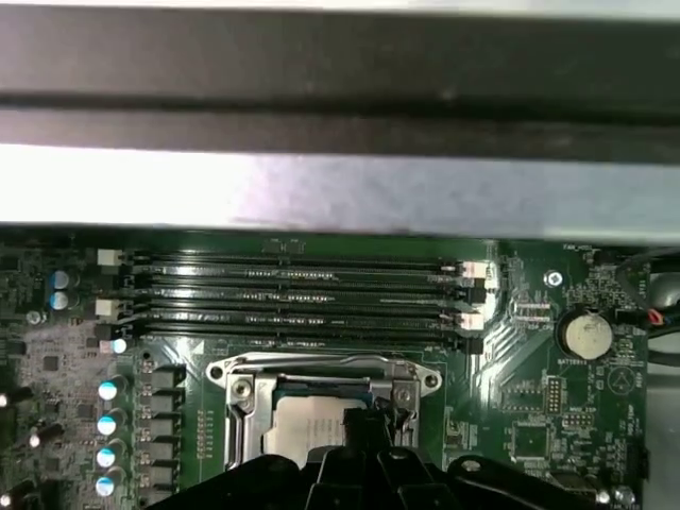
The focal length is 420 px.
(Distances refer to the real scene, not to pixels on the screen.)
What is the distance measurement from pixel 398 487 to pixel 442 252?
10.9 cm

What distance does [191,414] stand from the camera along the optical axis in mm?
188

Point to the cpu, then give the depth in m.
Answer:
(299, 432), 0.180 m

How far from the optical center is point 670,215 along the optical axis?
0.099 metres

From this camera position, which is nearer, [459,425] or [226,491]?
[226,491]

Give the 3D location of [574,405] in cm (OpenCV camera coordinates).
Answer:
(10.6, 6.5, 18.7)

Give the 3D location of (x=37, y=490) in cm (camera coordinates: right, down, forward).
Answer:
(-13.1, 10.0, 18.2)

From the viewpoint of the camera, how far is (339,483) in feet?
0.313

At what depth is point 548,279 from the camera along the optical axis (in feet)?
0.607

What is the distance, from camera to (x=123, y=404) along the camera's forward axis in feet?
0.618

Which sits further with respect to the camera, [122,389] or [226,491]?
[122,389]

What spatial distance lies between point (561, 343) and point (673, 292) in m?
0.069

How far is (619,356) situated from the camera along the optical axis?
0.614 feet

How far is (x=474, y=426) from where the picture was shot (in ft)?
0.614

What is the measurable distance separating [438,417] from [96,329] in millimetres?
151

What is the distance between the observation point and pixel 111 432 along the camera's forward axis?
0.187 metres

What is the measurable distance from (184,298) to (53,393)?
0.247ft

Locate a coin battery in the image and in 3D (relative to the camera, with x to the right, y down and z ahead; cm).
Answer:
(585, 335), at (10.7, 3.2, 18.1)
